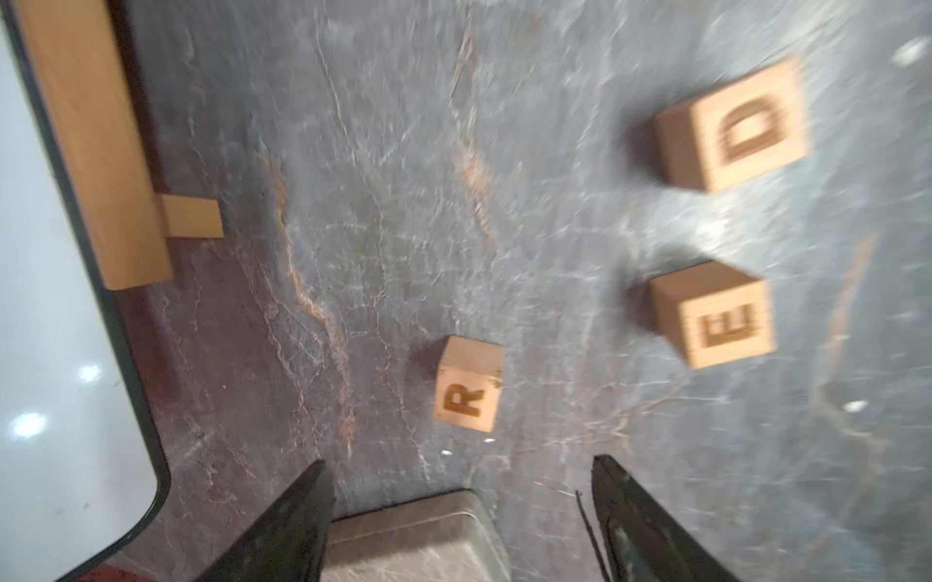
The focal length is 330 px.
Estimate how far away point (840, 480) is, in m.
0.17
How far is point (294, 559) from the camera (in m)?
0.08
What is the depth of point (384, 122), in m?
0.15
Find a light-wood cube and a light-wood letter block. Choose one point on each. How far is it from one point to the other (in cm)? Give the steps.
Light-wood cube: at (733, 134), depth ≈ 11.0 cm
Light-wood letter block: at (471, 372), depth ≈ 15.2 cm
Gap across the image ≈ 12.2 cm
Depth gap = 15.2 − 11.0 = 4.2 cm
Distance = √(gap across the image² + depth gap²) = √(12.2² + 4.2²) = 12.9 cm
